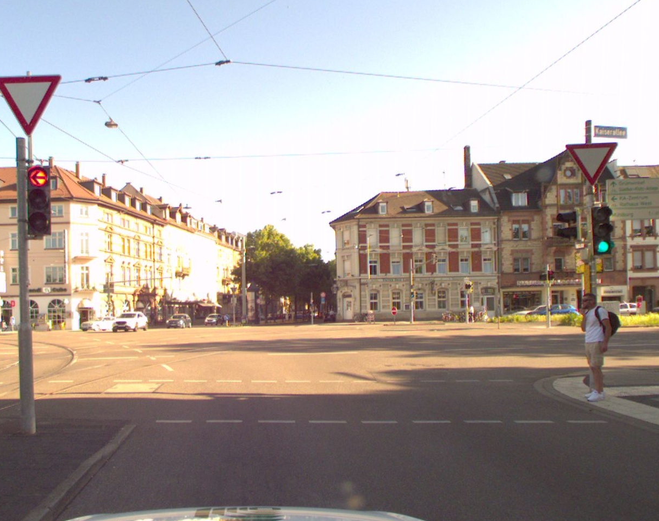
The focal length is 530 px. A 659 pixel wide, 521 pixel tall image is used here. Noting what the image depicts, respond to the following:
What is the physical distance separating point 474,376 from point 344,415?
5.28 metres

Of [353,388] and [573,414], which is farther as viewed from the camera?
[353,388]

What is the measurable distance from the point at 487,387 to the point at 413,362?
165 inches

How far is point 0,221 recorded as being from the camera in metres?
52.8

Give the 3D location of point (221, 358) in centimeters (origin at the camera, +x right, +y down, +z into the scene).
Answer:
(-324, 282, 1493)

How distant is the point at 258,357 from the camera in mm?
15336

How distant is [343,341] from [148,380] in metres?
12.5

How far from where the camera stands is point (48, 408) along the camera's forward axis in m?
7.04

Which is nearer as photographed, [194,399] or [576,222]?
[194,399]

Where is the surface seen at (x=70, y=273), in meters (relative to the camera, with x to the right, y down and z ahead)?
(-28.49, 1.23, 53.67)

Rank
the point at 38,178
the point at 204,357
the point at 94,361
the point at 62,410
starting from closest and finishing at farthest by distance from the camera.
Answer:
the point at 38,178 → the point at 62,410 → the point at 94,361 → the point at 204,357

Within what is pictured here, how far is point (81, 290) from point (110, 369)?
152 feet

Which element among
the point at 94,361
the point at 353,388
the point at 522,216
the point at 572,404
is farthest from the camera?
the point at 522,216

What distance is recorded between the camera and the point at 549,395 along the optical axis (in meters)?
9.57

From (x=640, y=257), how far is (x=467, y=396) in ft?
208

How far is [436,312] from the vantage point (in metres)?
60.2

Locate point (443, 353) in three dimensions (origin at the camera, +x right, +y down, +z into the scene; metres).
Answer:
(3.33, 2.87, 17.01)

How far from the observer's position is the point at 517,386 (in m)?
10.5

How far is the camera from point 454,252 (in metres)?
61.2

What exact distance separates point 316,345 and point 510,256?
4651cm

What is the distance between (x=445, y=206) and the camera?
206 ft

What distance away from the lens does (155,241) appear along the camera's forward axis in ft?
234
